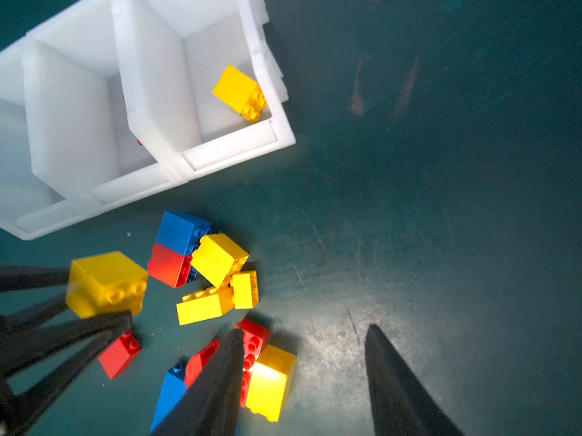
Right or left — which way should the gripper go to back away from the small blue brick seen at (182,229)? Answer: right
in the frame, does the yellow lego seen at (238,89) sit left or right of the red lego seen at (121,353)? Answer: right
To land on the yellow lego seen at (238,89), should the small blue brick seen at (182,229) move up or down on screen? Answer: up
